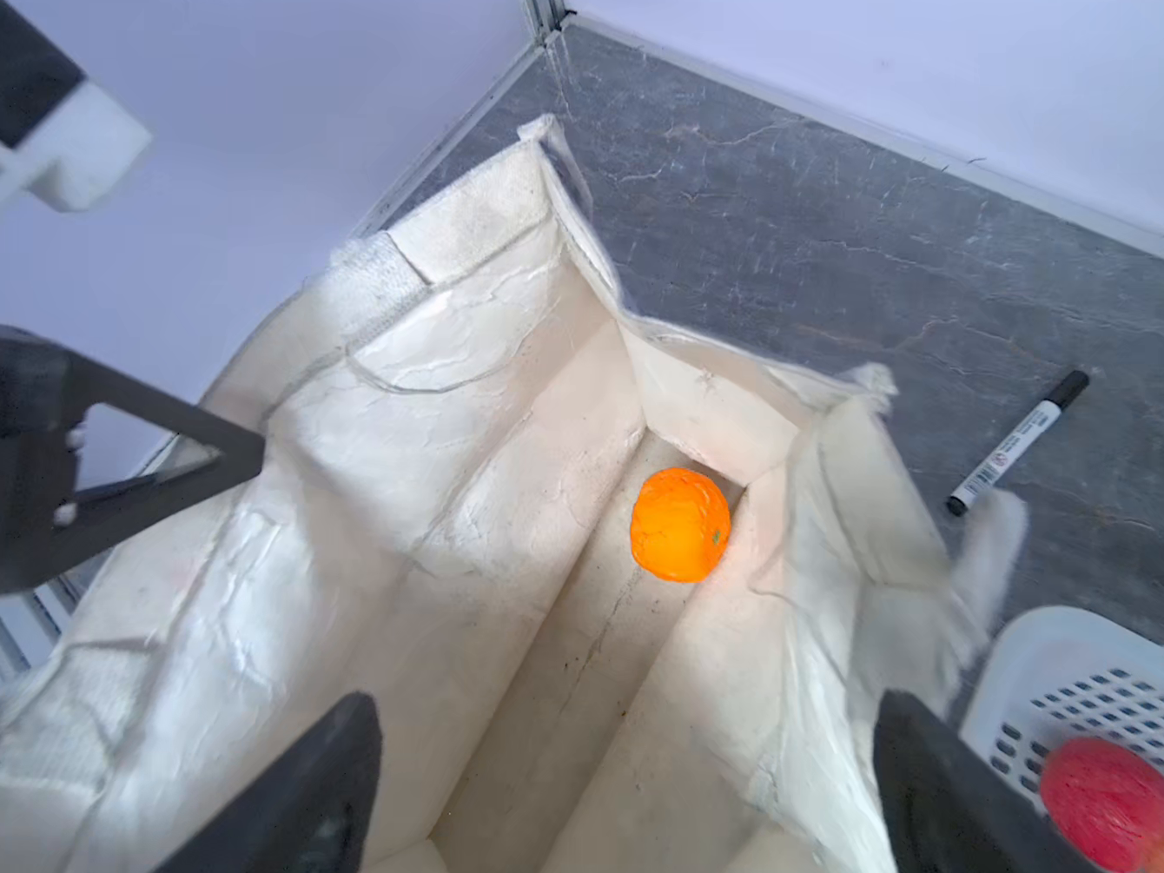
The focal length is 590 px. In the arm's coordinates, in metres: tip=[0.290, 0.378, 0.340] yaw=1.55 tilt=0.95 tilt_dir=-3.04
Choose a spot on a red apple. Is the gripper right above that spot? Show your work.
Red apple: pixel (1112, 805)
Spot straight below the gripper: (697, 714)
Error right in the image ~ 0.200 m
Error up in the image ~ -0.038 m
Image right, in the arm's axes = (cos(yaw), sin(yaw)) = (cos(1.55), sin(1.55)) = (0.021, 1.000)
Image up, in the arm's axes = (-sin(yaw), cos(yaw)) = (-1.000, 0.021)
Move = error right * image right + error up * image up = 0.200 * (0.021, 1.000) + (-0.038) * (-1.000, 0.021) = (0.042, 0.199) m
Goal = tip + move = (0.290, 0.378) + (0.042, 0.199) = (0.332, 0.577) m
Distance to move = sqrt(0.042**2 + 0.199**2) = 0.203 m
Lined up (within 0.02 m)? 0.203 >= 0.02, so no
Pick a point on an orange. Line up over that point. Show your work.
Orange: pixel (683, 523)
Spot straight below the gripper: (697, 714)
Error right in the image ~ -0.002 m
Error up in the image ~ 0.102 m
Image right, in the arm's axes = (cos(yaw), sin(yaw)) = (cos(1.55), sin(1.55)) = (0.021, 1.000)
Image up, in the arm's axes = (-sin(yaw), cos(yaw)) = (-1.000, 0.021)
Move = error right * image right + error up * image up = -0.002 * (0.021, 1.000) + 0.102 * (-1.000, 0.021) = (-0.102, 0.000) m
Goal = tip + move = (0.290, 0.378) + (-0.102, 0.000) = (0.188, 0.378) m
Distance to move = sqrt((-0.102)**2 + 0.000**2) = 0.102 m
Lined up already (within 0.02 m)? 0.102 >= 0.02, so no
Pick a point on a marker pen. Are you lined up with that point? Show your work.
Marker pen: pixel (1065, 393)
Spot straight below the gripper: (697, 714)
Error right in the image ~ 0.269 m
Error up in the image ~ 0.188 m
Image right, in the arm's axes = (cos(yaw), sin(yaw)) = (cos(1.55), sin(1.55)) = (0.021, 1.000)
Image up, in the arm's axes = (-sin(yaw), cos(yaw)) = (-1.000, 0.021)
Move = error right * image right + error up * image up = 0.269 * (0.021, 1.000) + 0.188 * (-1.000, 0.021) = (-0.182, 0.273) m
Goal = tip + move = (0.290, 0.378) + (-0.182, 0.273) = (0.108, 0.651) m
Distance to move = sqrt((-0.182)**2 + 0.273**2) = 0.328 m
Lined up (within 0.02 m)? 0.328 >= 0.02, so no
